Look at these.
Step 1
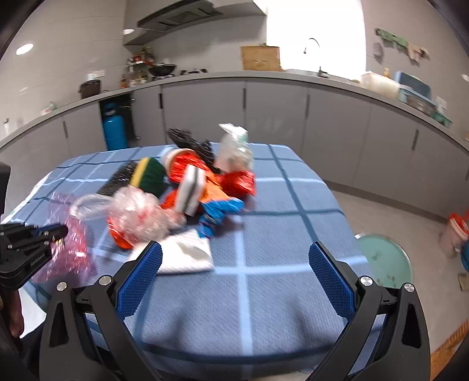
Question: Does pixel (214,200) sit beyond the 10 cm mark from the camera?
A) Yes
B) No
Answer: A) Yes

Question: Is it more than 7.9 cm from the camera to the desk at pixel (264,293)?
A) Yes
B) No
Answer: A) Yes

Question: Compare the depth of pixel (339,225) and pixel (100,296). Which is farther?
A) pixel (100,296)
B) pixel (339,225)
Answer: B) pixel (339,225)

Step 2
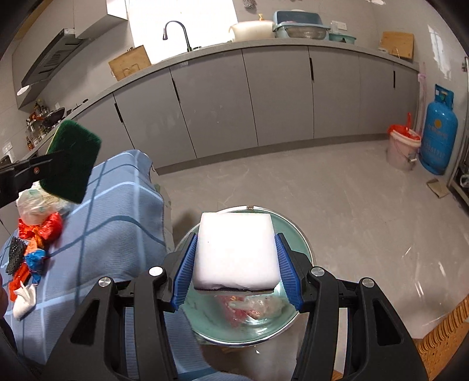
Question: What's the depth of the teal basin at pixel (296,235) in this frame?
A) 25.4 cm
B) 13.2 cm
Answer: A) 25.4 cm

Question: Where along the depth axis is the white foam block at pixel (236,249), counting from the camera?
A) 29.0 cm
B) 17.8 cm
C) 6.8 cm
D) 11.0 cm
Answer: D) 11.0 cm

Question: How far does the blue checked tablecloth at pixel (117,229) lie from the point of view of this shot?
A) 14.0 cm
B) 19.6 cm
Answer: B) 19.6 cm

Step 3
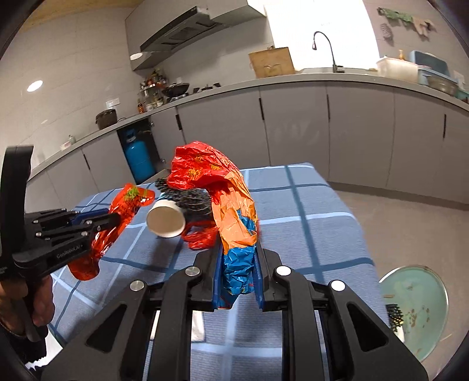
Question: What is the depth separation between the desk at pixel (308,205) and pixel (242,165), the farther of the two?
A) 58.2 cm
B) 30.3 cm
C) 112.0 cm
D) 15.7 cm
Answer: C) 112.0 cm

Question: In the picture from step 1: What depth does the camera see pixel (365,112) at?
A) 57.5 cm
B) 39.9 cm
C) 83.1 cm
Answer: C) 83.1 cm

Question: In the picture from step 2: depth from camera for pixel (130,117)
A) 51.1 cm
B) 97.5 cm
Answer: B) 97.5 cm

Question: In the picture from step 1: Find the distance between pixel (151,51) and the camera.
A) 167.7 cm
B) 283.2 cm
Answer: A) 167.7 cm

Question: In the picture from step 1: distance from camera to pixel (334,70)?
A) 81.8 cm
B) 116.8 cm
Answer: B) 116.8 cm

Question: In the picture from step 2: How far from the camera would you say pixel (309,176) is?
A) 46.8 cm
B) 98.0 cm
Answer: B) 98.0 cm

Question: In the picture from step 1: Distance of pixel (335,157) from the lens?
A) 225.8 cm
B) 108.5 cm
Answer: B) 108.5 cm

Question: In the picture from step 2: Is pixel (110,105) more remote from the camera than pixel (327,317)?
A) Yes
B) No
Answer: A) Yes

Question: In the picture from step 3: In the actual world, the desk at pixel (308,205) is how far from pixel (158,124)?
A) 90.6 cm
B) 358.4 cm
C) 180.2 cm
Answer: C) 180.2 cm

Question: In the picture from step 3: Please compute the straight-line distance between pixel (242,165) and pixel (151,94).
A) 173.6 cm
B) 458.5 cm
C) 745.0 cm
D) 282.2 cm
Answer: A) 173.6 cm

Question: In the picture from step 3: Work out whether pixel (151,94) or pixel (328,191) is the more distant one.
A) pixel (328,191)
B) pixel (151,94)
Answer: B) pixel (151,94)

